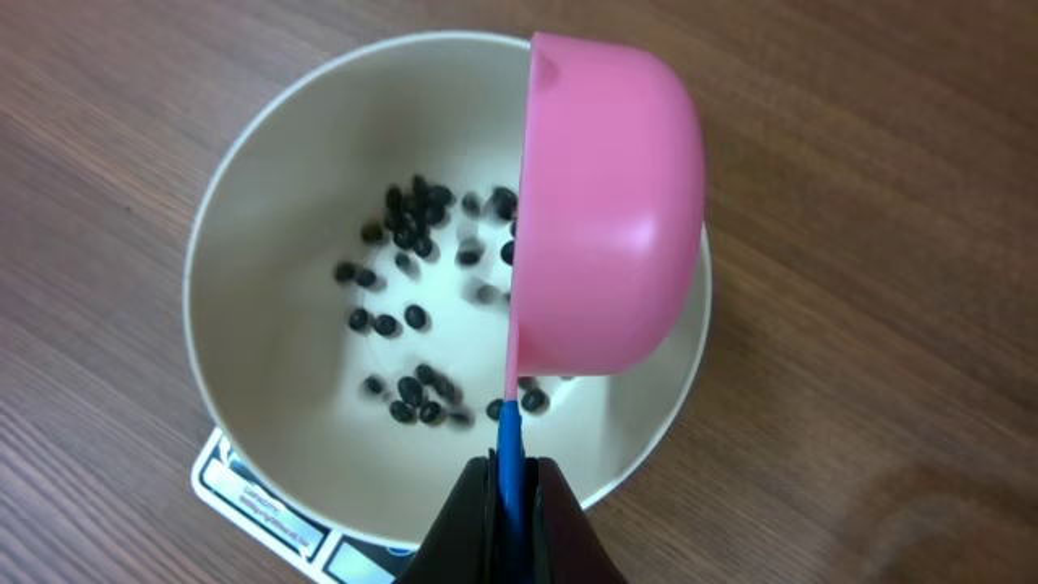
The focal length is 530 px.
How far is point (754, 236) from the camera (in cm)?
26.7
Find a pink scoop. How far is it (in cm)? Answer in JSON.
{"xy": [610, 187], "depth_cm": 8.7}
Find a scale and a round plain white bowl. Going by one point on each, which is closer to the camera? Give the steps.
Scale: pixel (336, 560), depth ≈ 23.3 cm
Round plain white bowl: pixel (409, 107), depth ≈ 20.9 cm
Depths: 20.9 < 23.3
Closer to the camera: round plain white bowl
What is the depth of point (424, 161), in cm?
23.3
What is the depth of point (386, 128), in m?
0.214
